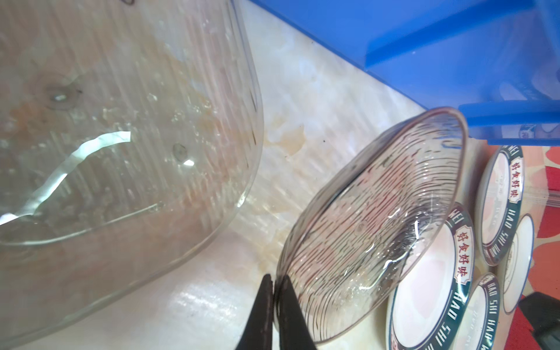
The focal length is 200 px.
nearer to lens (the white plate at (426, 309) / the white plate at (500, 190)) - the white plate at (426, 309)
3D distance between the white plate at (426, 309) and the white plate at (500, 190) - 24.2 centimeters
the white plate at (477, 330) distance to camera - 32.1 centimeters
